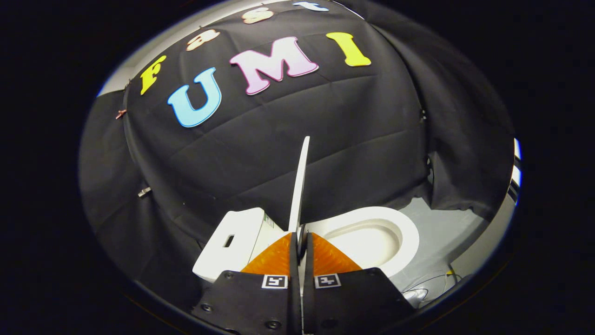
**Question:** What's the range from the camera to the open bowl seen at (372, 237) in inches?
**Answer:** 20.6

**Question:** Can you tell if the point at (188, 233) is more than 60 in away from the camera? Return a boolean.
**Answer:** False

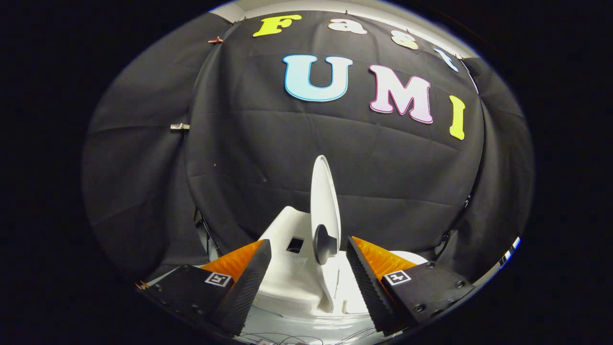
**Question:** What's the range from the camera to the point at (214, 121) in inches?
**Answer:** 27.1

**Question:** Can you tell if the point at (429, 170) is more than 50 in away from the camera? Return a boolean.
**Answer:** False

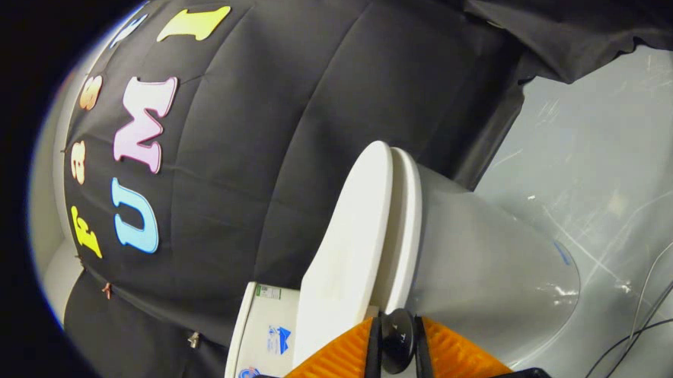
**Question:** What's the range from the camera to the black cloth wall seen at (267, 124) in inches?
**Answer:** 28.6

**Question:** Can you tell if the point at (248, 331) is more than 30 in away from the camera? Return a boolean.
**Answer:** False

